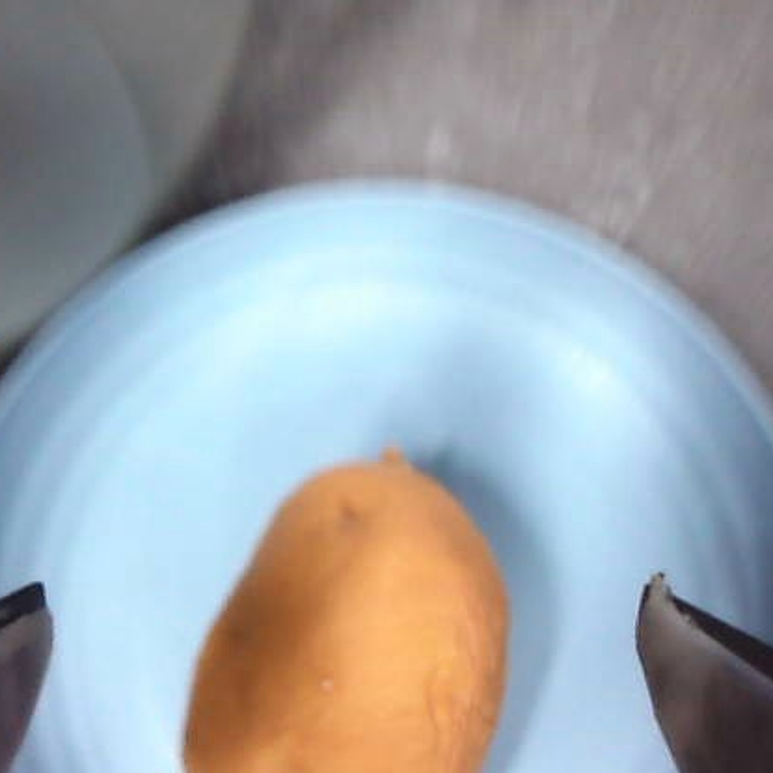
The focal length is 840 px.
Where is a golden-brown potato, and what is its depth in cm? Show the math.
Position in the image: (354, 677)
Opposite edges: (196, 672), (505, 672)
Apparent span = 505 - 196 = 309 px
Physical span ~ 5.9 cm
Distance from the camera = focal length * physical span / apparent span = 840 * 5.9 / 309 = 16.0 cm
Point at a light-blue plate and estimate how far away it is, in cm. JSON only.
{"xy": [613, 412], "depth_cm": 20.7}
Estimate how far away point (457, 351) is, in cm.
21.6
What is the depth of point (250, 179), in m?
0.241
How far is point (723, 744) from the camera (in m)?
0.109
